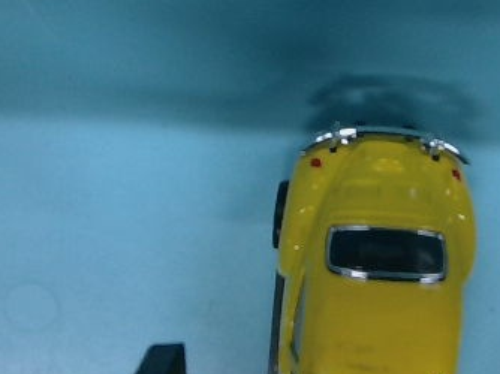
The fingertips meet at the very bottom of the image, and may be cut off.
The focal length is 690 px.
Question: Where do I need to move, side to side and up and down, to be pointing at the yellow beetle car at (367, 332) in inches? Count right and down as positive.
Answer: -0.2, -0.6

